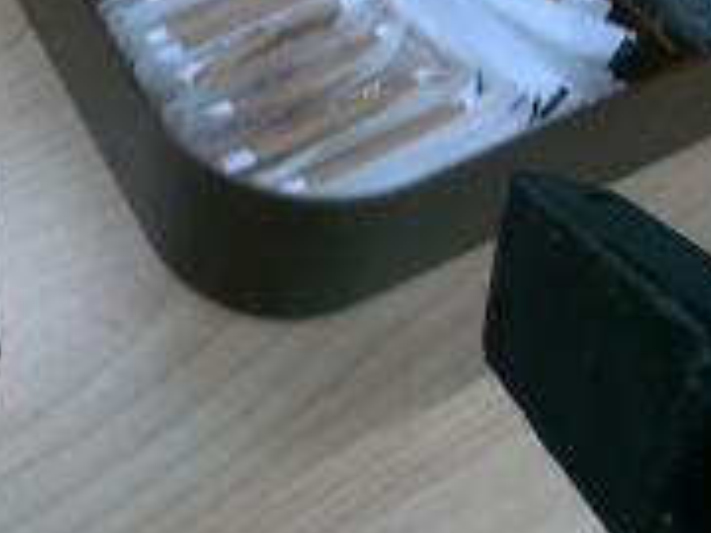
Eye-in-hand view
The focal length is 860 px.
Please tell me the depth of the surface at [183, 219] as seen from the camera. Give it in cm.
19.8
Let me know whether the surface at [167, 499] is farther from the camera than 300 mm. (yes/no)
No
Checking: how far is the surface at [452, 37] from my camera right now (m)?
0.218
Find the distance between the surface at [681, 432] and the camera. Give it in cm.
8.2
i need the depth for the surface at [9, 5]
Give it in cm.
26.0
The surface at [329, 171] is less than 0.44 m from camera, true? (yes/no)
Yes
